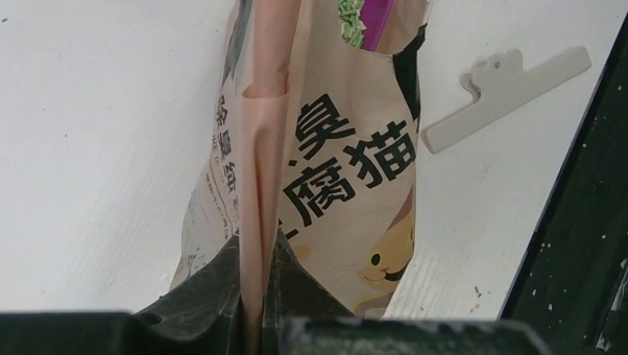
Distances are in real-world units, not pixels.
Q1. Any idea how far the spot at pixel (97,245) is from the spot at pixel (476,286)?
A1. 295 mm

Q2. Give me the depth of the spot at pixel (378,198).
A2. 192 mm

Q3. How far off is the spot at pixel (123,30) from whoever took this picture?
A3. 379 mm

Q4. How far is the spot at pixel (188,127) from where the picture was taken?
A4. 365 mm

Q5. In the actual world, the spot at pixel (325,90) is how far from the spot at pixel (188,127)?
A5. 236 mm

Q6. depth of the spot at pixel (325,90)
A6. 155 mm

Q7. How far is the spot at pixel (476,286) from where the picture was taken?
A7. 349 mm

